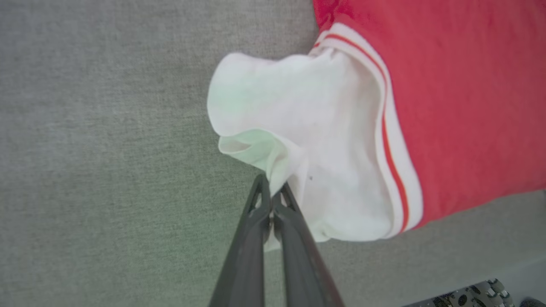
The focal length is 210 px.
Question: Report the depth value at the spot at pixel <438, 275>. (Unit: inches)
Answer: 5.9 in

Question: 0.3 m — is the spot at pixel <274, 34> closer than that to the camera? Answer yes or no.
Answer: Yes

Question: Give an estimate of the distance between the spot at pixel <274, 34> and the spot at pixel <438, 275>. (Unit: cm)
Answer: 20.3 cm

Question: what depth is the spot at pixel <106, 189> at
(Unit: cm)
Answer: 10.9 cm

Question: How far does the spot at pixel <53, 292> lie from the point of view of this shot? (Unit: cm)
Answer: 11.4 cm

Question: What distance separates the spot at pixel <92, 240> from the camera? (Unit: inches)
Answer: 4.4 in

